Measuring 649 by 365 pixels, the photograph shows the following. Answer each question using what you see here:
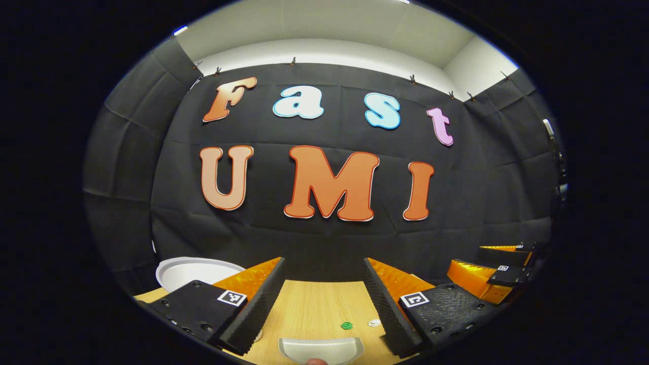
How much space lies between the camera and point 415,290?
7.1 cm

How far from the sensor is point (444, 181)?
618 millimetres

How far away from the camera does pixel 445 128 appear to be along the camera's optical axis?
63.2 cm

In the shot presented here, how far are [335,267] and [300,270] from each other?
14.8 cm

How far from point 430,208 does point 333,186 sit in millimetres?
464

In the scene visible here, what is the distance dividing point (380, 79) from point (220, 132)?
2.602 ft

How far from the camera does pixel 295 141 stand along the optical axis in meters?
0.573

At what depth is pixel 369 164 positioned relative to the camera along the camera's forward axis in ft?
1.897

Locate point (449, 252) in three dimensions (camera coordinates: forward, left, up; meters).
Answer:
(0.611, -0.689, -0.417)

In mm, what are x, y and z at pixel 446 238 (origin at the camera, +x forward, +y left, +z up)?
(611, -632, -305)

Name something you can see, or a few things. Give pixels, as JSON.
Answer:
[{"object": "white scrap", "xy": [374, 322]}, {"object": "white garbage bin", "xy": [195, 271]}, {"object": "green scrap", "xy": [346, 325]}, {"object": "pale wooden desk", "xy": [314, 309]}, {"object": "white dustpan", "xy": [320, 350]}]

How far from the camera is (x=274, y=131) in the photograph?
22.32 inches

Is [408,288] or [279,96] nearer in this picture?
[408,288]

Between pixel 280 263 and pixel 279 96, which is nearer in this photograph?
pixel 280 263

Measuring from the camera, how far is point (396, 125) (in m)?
0.599

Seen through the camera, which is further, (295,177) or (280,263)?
(295,177)

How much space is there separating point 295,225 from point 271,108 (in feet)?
1.765

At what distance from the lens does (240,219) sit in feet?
1.850
